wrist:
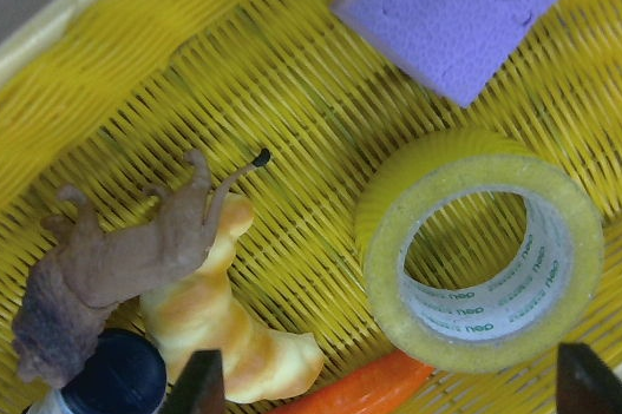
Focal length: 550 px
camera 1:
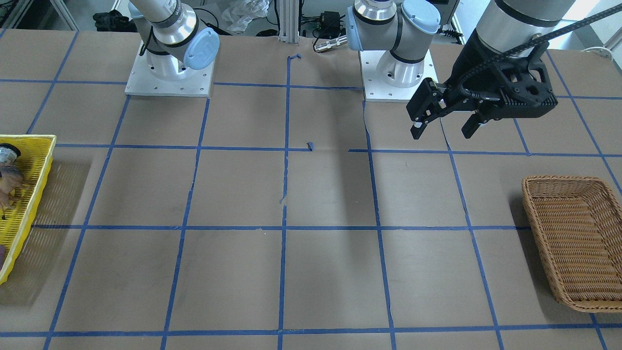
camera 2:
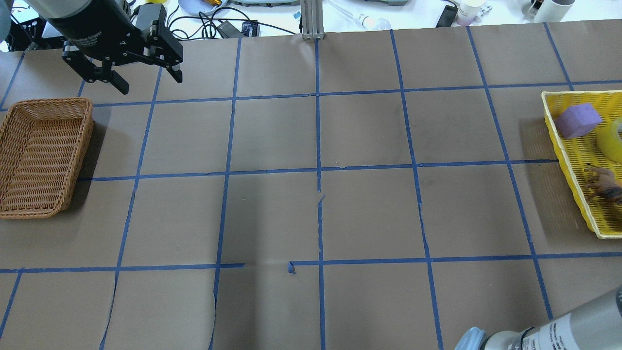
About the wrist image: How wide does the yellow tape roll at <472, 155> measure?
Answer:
11.6 cm
